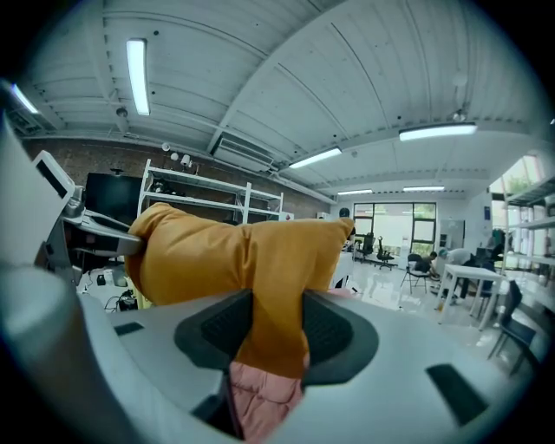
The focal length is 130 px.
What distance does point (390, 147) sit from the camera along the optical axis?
193.0 cm

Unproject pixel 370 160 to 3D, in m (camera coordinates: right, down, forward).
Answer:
(2.176, -1.518, 2.592)

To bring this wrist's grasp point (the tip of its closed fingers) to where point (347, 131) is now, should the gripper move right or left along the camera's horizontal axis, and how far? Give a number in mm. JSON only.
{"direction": "right", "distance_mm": 1185}

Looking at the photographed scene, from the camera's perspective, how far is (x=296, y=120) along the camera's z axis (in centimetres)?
182.9

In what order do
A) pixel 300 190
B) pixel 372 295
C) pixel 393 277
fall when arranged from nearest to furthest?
1. pixel 372 295
2. pixel 393 277
3. pixel 300 190

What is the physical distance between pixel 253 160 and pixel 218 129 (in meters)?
1.06

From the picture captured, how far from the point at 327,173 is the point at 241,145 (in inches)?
102.84

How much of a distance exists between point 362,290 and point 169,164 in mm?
4887

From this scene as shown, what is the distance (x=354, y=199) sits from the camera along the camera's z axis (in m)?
4.89

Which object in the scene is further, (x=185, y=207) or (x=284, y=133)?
(x=185, y=207)

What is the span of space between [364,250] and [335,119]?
4.77 meters

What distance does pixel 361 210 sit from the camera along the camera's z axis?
4.86 metres

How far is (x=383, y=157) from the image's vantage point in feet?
7.56

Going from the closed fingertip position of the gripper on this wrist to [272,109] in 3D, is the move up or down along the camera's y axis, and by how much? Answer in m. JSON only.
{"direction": "up", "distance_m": 1.795}

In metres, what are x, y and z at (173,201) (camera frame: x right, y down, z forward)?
(-2.154, -0.461, 2.215)

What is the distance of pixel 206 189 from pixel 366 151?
11.786 ft

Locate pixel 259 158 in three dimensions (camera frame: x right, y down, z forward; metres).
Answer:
(-0.440, -1.468, 2.719)

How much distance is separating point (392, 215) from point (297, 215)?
361.2 centimetres

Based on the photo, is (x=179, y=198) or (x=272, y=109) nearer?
(x=272, y=109)

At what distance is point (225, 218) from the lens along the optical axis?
3014 millimetres

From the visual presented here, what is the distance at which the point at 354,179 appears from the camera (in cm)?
370.7

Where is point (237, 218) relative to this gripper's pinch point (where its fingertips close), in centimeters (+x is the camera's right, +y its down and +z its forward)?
(-105.1, -18.7, 308.5)

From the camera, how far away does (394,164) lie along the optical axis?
95.51 inches

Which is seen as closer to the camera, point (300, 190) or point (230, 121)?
point (230, 121)

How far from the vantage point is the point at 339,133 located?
196.7 centimetres

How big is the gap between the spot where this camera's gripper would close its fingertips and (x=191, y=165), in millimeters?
2625

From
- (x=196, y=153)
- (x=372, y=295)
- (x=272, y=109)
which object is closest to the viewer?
(x=272, y=109)
